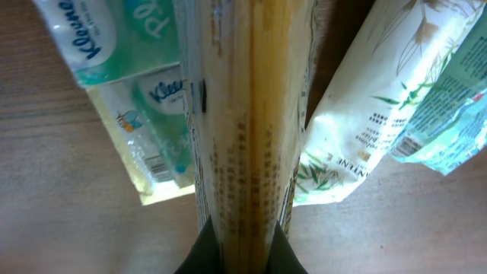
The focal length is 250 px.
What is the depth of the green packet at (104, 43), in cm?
12.1
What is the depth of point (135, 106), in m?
0.16
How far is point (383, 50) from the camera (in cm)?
13.8
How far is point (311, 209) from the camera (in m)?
0.26
